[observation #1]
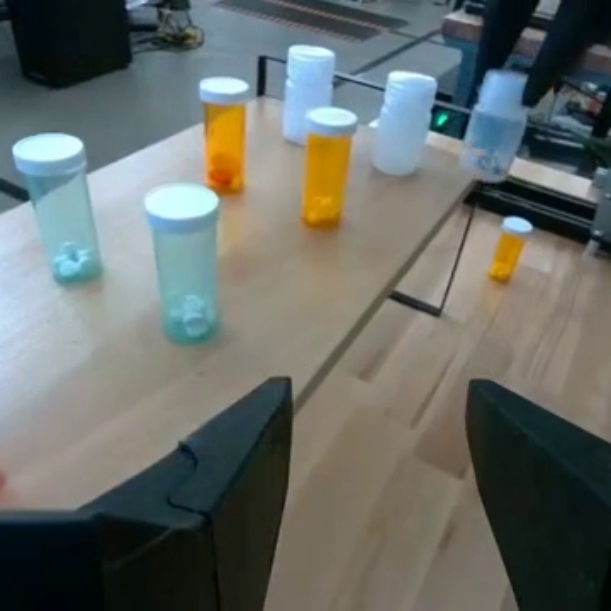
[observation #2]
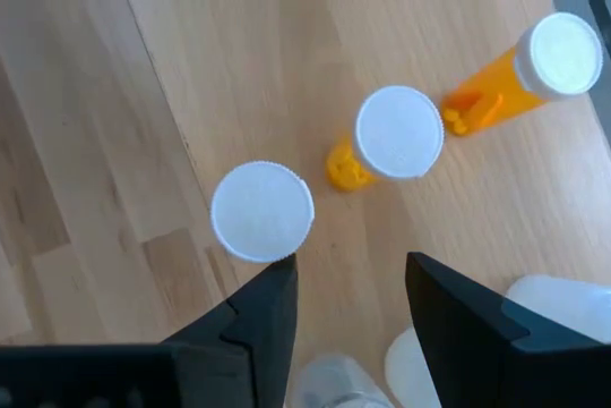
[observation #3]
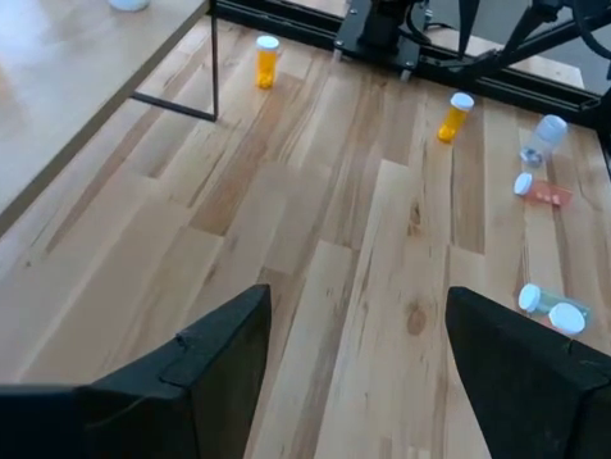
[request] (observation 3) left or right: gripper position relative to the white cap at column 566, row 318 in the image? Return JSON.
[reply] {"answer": "left"}
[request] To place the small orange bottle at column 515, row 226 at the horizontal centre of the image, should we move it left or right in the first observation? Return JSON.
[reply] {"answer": "left"}
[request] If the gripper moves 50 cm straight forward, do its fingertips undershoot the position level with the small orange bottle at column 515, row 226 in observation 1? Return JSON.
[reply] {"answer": false}
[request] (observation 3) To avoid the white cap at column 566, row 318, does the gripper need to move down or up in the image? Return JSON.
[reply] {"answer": "up"}
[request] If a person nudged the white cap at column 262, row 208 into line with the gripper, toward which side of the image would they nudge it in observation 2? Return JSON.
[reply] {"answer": "right"}
